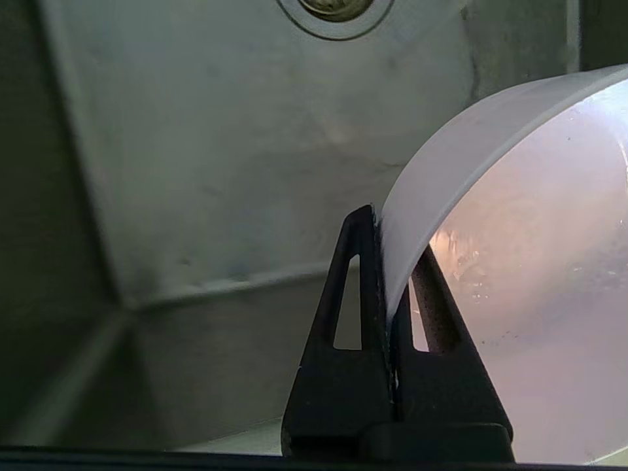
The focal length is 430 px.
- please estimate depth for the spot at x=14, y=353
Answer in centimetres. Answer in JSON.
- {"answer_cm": 24.2}
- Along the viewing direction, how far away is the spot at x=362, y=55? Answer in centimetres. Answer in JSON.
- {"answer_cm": 38.9}
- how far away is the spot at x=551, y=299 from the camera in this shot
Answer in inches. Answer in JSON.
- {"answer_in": 6.9}
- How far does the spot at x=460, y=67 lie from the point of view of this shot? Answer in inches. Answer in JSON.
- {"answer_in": 16.0}
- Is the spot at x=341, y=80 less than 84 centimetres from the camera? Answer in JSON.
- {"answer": true}
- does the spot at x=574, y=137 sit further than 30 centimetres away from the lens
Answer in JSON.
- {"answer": false}
